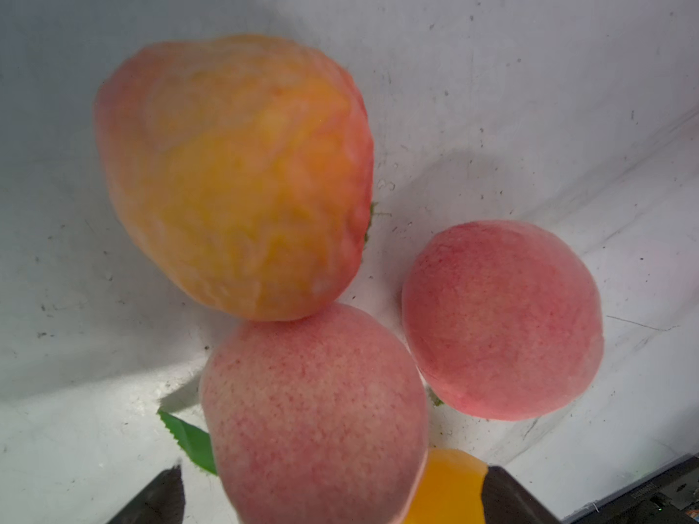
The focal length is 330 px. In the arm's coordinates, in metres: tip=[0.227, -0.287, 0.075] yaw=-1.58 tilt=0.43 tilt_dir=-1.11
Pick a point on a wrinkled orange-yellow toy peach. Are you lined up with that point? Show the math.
Wrinkled orange-yellow toy peach: at (232, 121)
Going straight down, the gripper lands at: (325, 481)
Error right in the image ≈ -0.019 m
Error up in the image ≈ 0.087 m
Image right, in the arm's axes = (cos(yaw), sin(yaw)) = (cos(-1.58), sin(-1.58)) = (-0.009, -1.000)
Image up, in the arm's axes = (-sin(yaw), cos(yaw)) = (1.000, -0.009)
Move = error right × image right + error up × image up = -0.019 × (-0.009, -1.000) + 0.087 × (1.000, -0.009) = (0.087, 0.018) m
Target = tip + move = (0.227, -0.287) + (0.087, 0.018) = (0.314, -0.269) m
Distance to move = √(0.087² + 0.018²) = 0.089 m
Lined up (within 0.02 m)? 0.089 ≥ 0.02, so no
